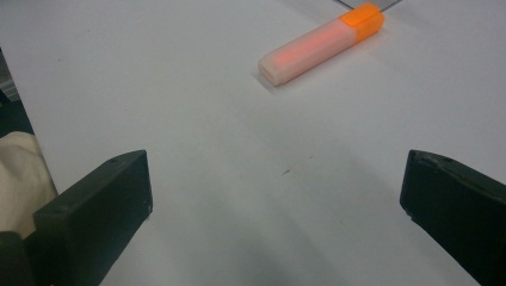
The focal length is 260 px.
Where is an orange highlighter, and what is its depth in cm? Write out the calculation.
Location: (315, 47)
Edge pixels: (314, 30), (329, 57)
Size in the image = sqrt((329 - 314)^2 + (57 - 30)^2) = 31 px
True size ≈ 2.5 cm
Depth = focal length * true size / size in the image = 260 * 2.5 / 31 = 21.0 cm
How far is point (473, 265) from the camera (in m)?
0.068
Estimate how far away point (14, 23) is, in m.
0.258
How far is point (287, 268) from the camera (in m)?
0.133
